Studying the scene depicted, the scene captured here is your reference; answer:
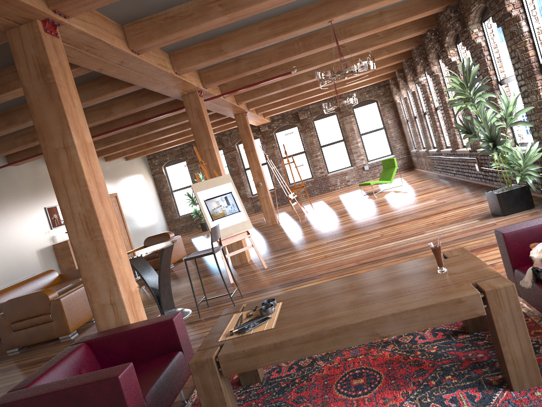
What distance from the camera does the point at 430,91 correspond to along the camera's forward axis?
1163cm

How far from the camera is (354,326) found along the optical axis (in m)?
2.43

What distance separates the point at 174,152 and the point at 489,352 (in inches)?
622

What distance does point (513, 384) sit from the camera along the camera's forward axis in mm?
2350

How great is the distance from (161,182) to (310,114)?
6.17 metres

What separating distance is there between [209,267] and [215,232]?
3.45 metres

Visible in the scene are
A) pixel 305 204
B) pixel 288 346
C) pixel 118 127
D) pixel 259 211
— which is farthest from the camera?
pixel 259 211

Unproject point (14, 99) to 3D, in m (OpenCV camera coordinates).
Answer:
(-3.59, -1.14, 6.54)

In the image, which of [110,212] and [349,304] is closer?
[349,304]

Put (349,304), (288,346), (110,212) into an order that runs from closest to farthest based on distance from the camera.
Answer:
(288,346)
(349,304)
(110,212)

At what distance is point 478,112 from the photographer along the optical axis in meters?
6.07

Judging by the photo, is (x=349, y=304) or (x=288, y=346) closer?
(x=288, y=346)

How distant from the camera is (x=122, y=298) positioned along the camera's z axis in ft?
12.2

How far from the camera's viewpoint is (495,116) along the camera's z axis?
5.88m

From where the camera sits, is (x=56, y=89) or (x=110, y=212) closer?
(x=56, y=89)

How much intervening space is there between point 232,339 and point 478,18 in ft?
21.5

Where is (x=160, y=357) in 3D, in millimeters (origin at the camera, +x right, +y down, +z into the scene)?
(-791, 1262, 3363)

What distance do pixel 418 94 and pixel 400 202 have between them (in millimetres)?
4497

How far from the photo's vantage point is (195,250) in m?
12.1

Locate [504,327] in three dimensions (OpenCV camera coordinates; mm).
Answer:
(1163, 727, 2339)

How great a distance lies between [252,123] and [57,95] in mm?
12155

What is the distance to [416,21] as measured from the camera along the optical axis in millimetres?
8885

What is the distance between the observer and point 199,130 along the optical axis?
8.05 meters
